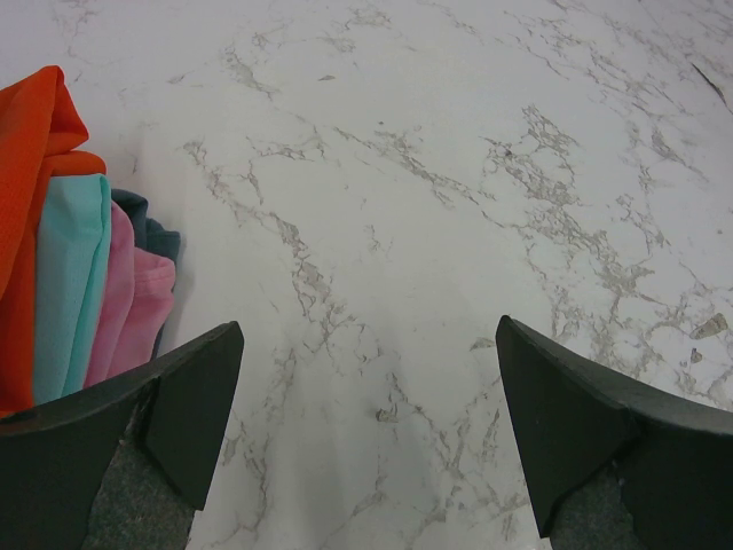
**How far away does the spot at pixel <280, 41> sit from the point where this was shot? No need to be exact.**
0.35 meters

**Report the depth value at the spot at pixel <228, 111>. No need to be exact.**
0.31 meters

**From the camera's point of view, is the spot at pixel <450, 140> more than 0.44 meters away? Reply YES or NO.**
NO

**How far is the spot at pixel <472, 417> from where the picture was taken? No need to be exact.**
0.21 meters

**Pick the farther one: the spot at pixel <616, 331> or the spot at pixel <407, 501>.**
the spot at pixel <616, 331>

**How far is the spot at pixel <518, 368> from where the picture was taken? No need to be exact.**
0.13 meters

